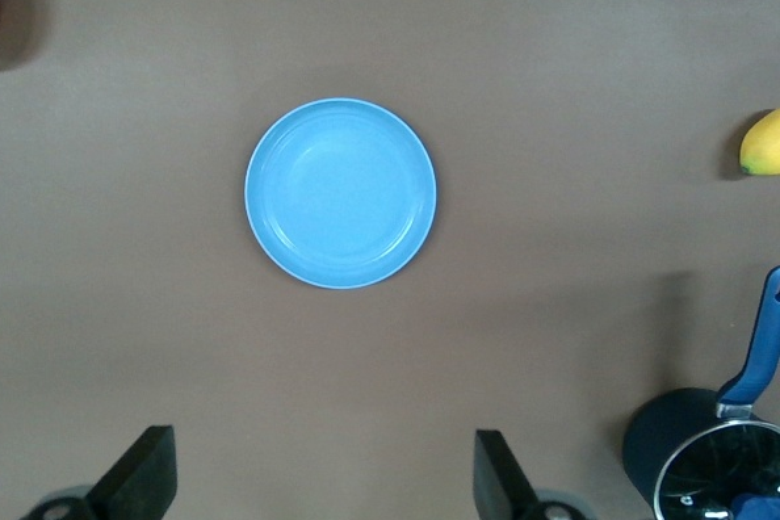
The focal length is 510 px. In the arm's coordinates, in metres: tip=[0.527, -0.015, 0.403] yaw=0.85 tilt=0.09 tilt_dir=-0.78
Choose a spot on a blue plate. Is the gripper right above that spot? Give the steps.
Blue plate: pixel (340, 193)
Where the gripper would land: (351, 235)
Gap right in the picture ≈ -0.011 m
Gap up in the picture ≈ 0.046 m
Picture right, in the arm's axes = (cos(yaw), sin(yaw)) = (cos(0.85), sin(0.85)) = (0.660, 0.751)
Picture up, in the arm's axes = (-sin(yaw), cos(yaw)) = (-0.751, 0.660)
Move = gap right · picture right + gap up · picture up = -0.011 · (0.660, 0.751) + 0.046 · (-0.751, 0.660) = (-0.042, 0.022) m
Goal = tip + move = (0.527, -0.015) + (-0.042, 0.022) = (0.485, 0.007) m
Length of the move = √((-0.042)² + 0.022²) = 0.047 m
Lined up (within 0.02 m)? 0.047 ≥ 0.02, so no
